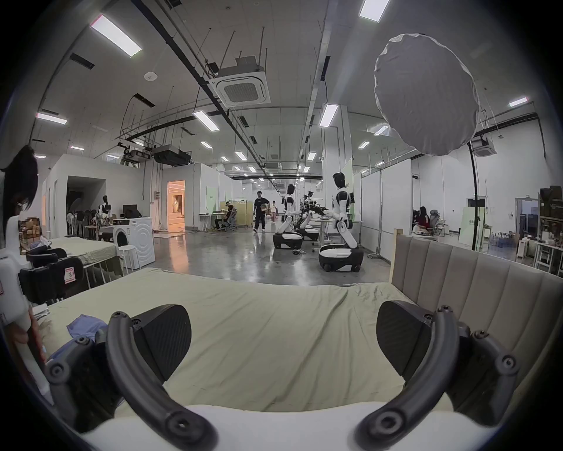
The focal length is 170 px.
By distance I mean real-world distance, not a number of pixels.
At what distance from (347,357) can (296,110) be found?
7721mm

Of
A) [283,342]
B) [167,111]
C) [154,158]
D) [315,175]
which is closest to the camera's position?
[283,342]

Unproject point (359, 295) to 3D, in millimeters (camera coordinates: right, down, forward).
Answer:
(464, 412, 865)

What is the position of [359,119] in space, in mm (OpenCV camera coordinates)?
(3527, -4799, 6048)

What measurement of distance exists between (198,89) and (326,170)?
18.265 feet

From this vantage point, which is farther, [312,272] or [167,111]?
[167,111]

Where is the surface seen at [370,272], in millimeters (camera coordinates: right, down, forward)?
(1426, 746, 2380)

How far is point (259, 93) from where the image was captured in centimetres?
264.4

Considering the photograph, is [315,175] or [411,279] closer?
[411,279]

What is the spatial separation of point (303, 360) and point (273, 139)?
956.3 centimetres

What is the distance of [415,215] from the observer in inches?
157.45

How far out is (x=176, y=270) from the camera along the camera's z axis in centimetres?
238.1

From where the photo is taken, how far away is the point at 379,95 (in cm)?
86.2

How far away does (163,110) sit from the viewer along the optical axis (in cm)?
455.4

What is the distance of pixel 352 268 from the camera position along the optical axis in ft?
7.93

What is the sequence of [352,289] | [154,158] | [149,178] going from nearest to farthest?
[352,289] < [154,158] < [149,178]

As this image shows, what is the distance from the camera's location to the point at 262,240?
212.63 inches

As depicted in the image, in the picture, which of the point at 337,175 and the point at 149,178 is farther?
the point at 149,178

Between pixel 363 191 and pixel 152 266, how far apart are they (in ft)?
16.17

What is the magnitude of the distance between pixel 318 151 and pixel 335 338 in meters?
8.36

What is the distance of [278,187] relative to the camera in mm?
8628

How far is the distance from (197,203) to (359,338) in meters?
7.82

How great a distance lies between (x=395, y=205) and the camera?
2.49m
